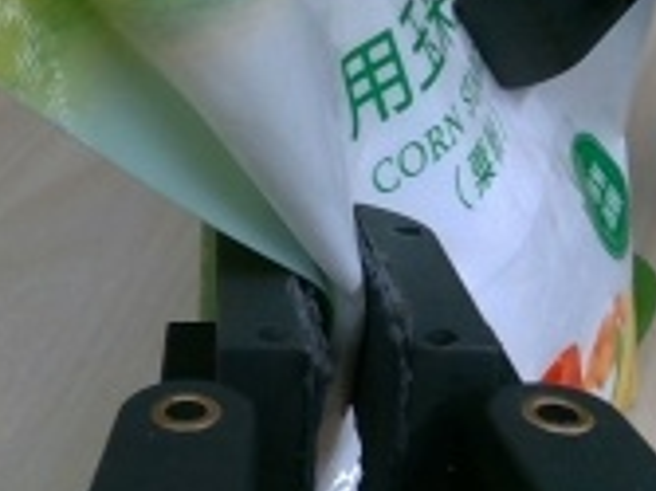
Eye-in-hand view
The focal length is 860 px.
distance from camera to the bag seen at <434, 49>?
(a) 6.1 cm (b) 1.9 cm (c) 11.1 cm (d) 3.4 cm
c
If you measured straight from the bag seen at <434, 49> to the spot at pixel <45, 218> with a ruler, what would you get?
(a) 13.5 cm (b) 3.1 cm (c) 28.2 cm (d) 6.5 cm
a
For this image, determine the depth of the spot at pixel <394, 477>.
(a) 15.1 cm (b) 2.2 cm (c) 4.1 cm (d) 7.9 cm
d
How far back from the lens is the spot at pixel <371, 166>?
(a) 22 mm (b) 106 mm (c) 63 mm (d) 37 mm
b
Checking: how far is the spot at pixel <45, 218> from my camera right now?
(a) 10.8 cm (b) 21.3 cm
b
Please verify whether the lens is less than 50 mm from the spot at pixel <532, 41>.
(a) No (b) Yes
a
